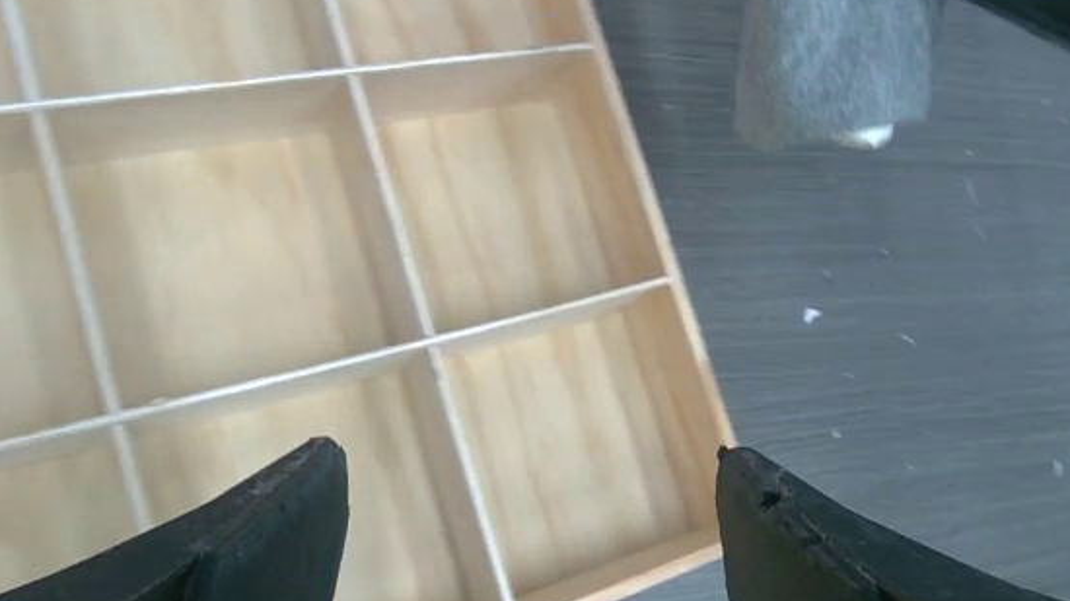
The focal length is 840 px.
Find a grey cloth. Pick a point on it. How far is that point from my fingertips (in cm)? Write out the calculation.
Where the fingertips would meet: at (528, 466), depth ≈ 14.9 cm
Grey cloth: at (843, 18), depth ≈ 25.9 cm
Ahead = object depth - fingertip depth = 25.9 - 14.9 = 11.0 cm
Right of the fingertips ≈ 9.6 cm
Down from the fingertips ≈ -12.6 cm
Distance = √(ahead² + right² + down²) = √(11.0² + 9.6² + (-12.6)²) = 19.3 cm
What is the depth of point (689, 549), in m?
0.348
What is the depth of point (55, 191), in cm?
27.7
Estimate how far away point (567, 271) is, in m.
0.390
